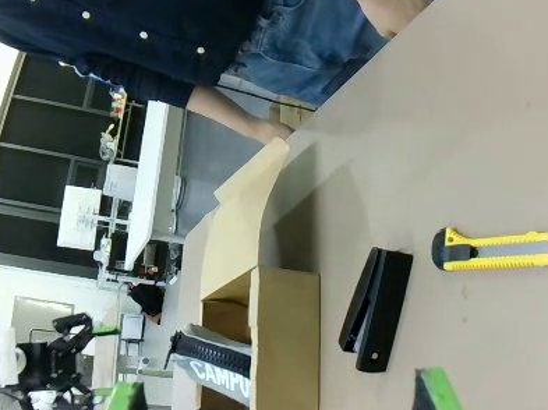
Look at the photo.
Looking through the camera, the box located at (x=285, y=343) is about 0.581 m away.
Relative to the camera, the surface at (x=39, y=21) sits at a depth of 0.720 m.
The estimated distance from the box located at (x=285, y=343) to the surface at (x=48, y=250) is 6.024 m.
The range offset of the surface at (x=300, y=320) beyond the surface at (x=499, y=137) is 0.206 m.
